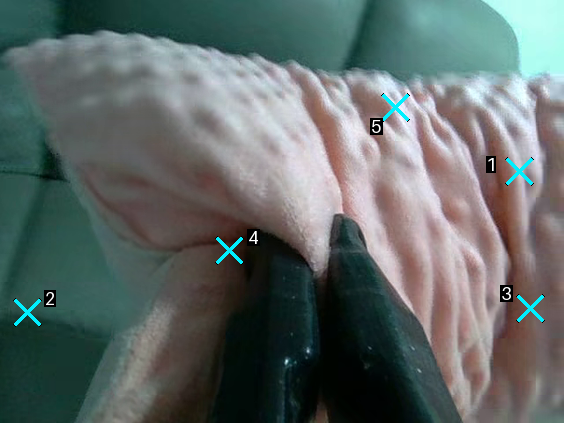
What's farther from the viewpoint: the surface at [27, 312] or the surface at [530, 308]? The surface at [27, 312].
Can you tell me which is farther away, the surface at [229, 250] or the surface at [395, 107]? The surface at [395, 107].
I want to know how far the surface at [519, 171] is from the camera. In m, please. About 0.131 m.
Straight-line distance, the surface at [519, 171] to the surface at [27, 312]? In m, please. About 0.541 m.
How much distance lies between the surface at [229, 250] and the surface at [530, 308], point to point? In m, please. About 0.100 m.
